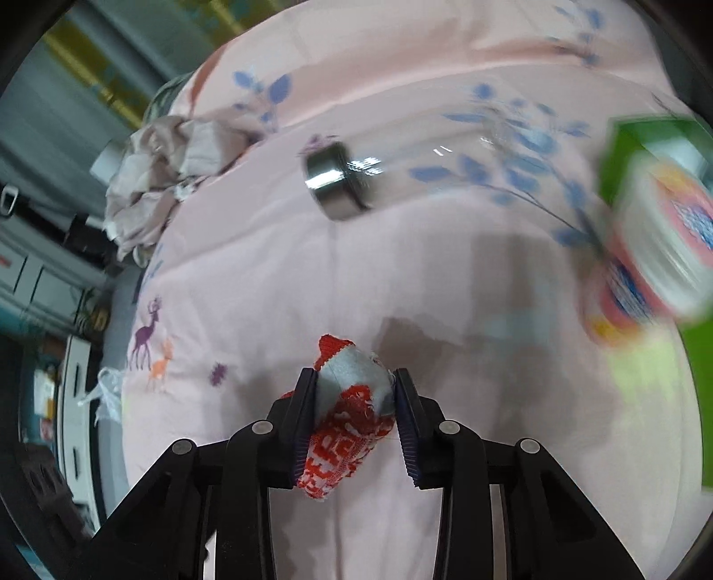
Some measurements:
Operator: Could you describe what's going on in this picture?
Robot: A black two-fingered gripper is holding a crinkled red-and-white item above a pale pink cloth printed with blue leaves and small animals. A clear container with a shiny metallic lid lies on its side farther back, and a blurry white-lidded tub and something bright green are at the right. Crumpled pale fabric and a cluttered room can be seen to the left.
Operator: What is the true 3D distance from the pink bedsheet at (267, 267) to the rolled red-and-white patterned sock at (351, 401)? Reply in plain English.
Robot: distance from the pink bedsheet at (267, 267) to the rolled red-and-white patterned sock at (351, 401) is roughly 18.8 cm
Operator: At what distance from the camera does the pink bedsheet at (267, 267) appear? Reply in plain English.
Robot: The distance between the lens and the pink bedsheet at (267, 267) is 25.5 cm.
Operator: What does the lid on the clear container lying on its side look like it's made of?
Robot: It looks like shiny, silvery metal.
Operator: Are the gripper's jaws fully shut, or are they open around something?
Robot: They are partly open, closed around a red-and-white item.
